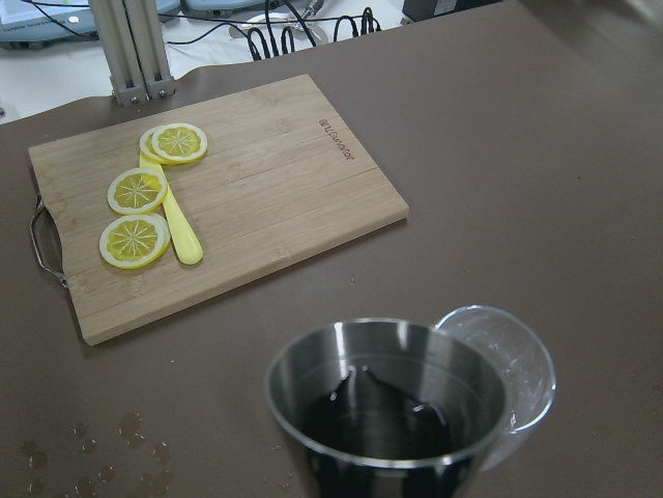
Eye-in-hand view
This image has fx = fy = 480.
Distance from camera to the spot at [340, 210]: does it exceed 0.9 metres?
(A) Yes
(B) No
(B)
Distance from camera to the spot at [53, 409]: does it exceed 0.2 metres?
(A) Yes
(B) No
(A)
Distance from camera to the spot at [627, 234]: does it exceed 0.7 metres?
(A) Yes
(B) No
(B)
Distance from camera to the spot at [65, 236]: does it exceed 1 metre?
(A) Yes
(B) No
(B)
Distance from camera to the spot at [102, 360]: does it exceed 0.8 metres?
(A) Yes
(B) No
(B)
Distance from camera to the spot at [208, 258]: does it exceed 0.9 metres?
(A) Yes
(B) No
(B)
